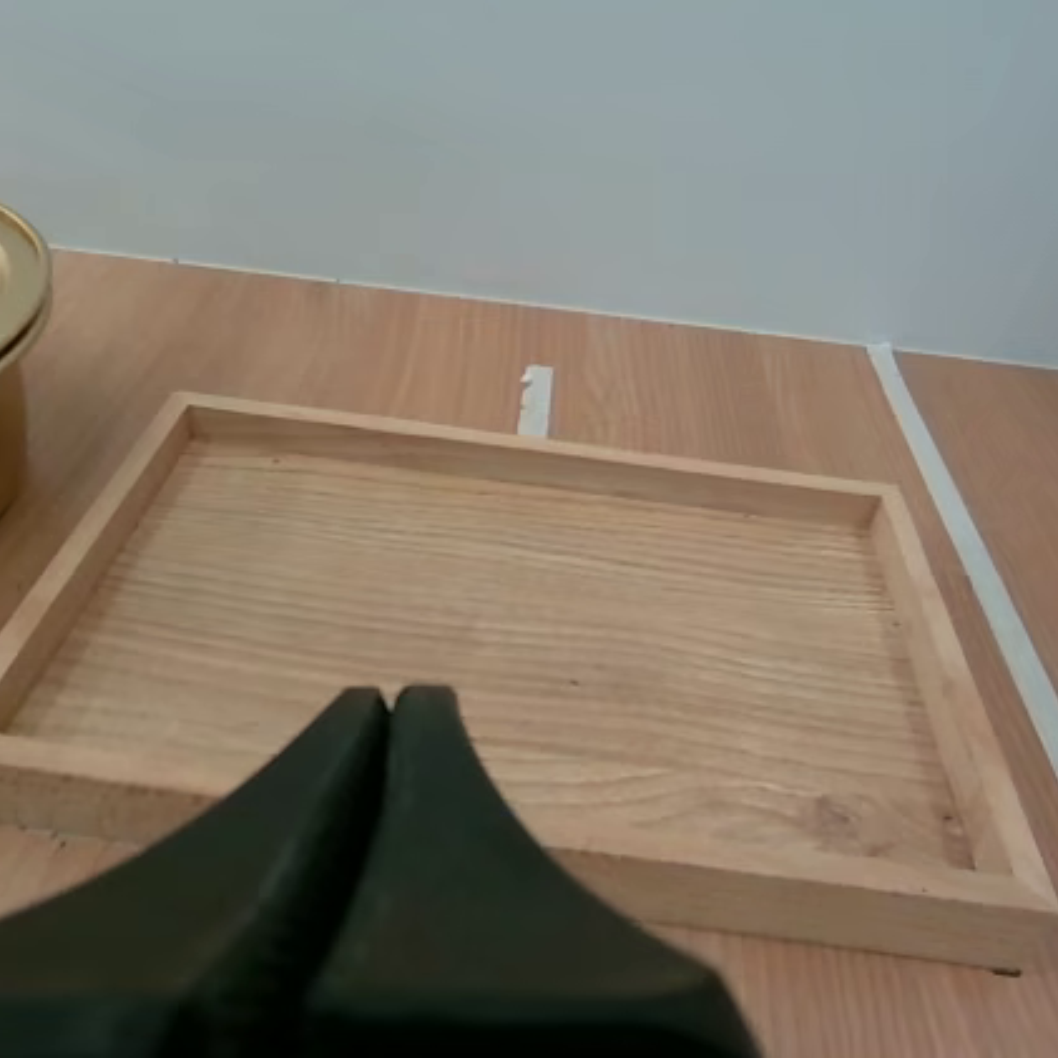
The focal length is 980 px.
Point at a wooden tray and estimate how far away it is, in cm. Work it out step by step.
Location: (704, 662)
Opposite edges: (23, 604), (992, 733)
Apparent size = sqrt((992 - 23)^2 + (733 - 604)^2) = 978 px
Actual size: about 26.1 cm
Depth = focal length * actual size / apparent size = 980 * 26.1 / 978 = 26.2 cm
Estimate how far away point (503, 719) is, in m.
0.263
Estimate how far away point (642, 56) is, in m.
0.404
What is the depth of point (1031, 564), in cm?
35.2
